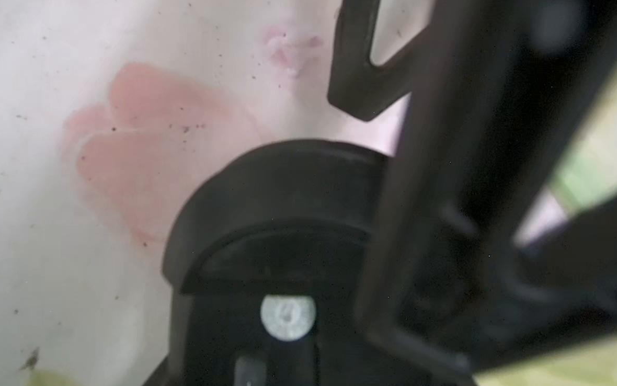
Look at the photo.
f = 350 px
Is the point at x=145, y=117 further away from the camera than the point at x=215, y=364?
[A] Yes [B] No
=> A
Is the receiver @ x=248, y=380 less than 4 centimeters from the camera?
[A] Yes [B] No
=> B
Find the depth of the dull silver disc @ x=287, y=316.
[A] 10 centimeters [B] 7 centimeters
=> B
